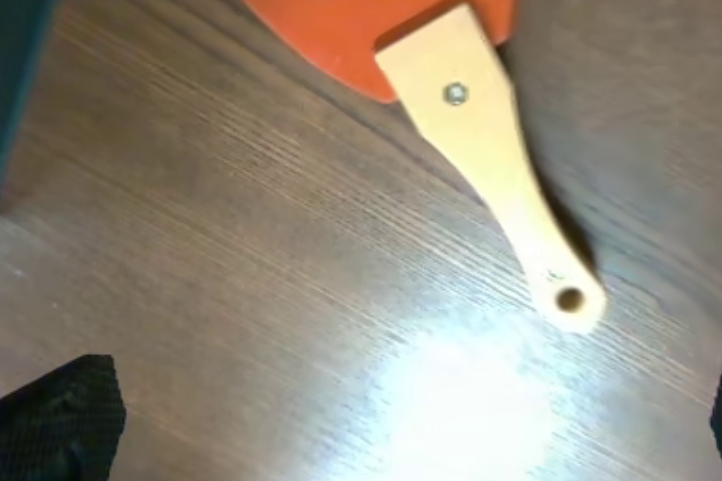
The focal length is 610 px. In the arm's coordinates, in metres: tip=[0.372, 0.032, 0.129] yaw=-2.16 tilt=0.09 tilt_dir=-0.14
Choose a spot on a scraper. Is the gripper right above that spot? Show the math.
Scraper: pixel (451, 74)
Going straight down, the gripper lands at: (432, 147)
Gap right in the image ≈ 0.006 m
Gap up in the image ≈ 0.026 m
Image right, in the arm's axes = (cos(yaw), sin(yaw)) = (cos(-2.16), sin(-2.16)) = (-0.556, -0.831)
Image up, in the arm's axes = (-sin(yaw), cos(yaw)) = (0.831, -0.556)
Move = gap right × image right + gap up × image up = 0.006 × (-0.556, -0.831) + 0.026 × (0.831, -0.556) = (0.018, -0.019) m
New position = tip + move = (0.372, 0.032) + (0.018, -0.019) = (0.390, 0.013) m
Distance to move = √(0.018² + (-0.019)²) = 0.026 m
Lined up (within 0.02 m)? 0.026 ≥ 0.02, so no
